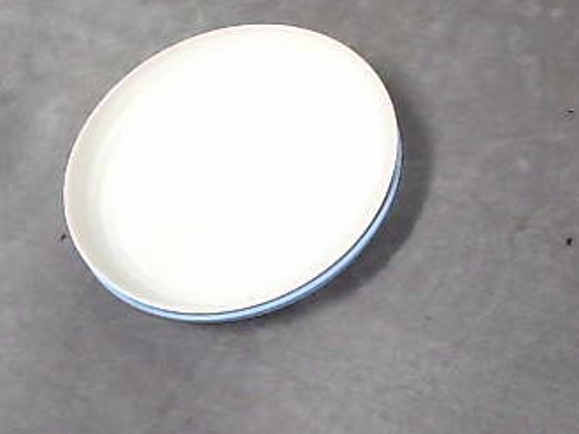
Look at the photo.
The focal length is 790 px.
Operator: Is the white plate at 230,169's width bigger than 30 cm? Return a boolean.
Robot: false
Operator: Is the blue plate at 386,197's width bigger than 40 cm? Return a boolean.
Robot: false
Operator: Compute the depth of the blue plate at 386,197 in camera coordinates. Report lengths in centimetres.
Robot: 42.0 cm or so.
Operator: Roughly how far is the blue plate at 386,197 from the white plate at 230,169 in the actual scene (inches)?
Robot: My estimate is 4.3 in.
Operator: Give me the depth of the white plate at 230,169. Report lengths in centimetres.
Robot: The white plate at 230,169 sits about 48.9 cm away.
